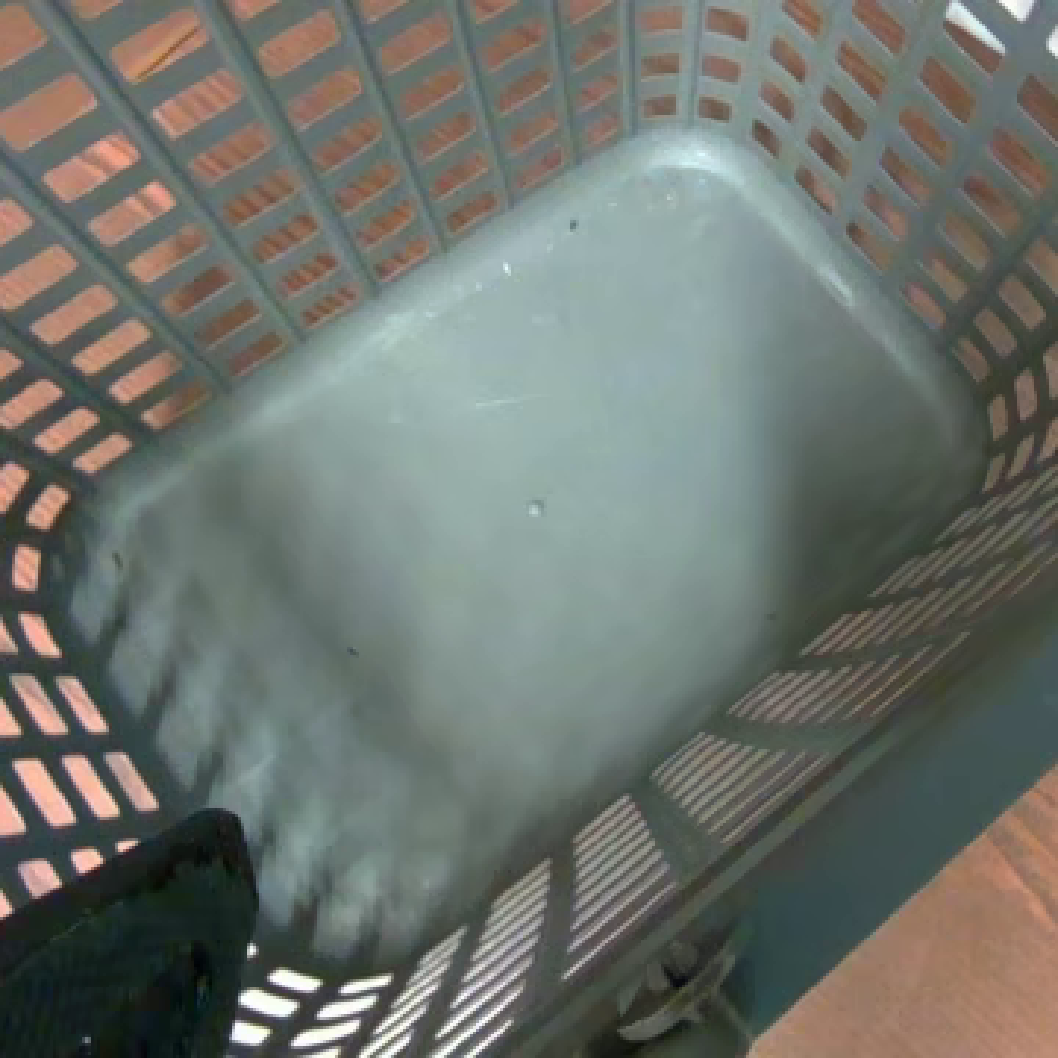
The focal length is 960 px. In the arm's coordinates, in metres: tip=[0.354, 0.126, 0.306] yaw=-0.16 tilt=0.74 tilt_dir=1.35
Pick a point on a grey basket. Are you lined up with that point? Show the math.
Grey basket: at (812, 307)
Where the gripper would land, going straight down: (622, 825)
Offset right in the image ≈ 0.080 m
Offset up in the image ≈ 0.222 m
Image right, in the arm's axes = (cos(yaw), sin(yaw)) = (cos(-0.16), sin(-0.16)) = (0.987, -0.159)
Image up, in the arm's axes = (-sin(yaw), cos(yaw)) = (0.159, 0.987)
Move = offset right × image right + offset up × image up = 0.080 × (0.987, -0.159) + 0.222 × (0.159, 0.987) = (0.114, 0.206) m
Goal = tip + move = (0.354, 0.126) + (0.114, 0.206) = (0.468, 0.332) m
Length of the move = √(0.114² + 0.206²) = 0.235 m
Lined up (within 0.02 m)? 0.235 ≥ 0.02, so no
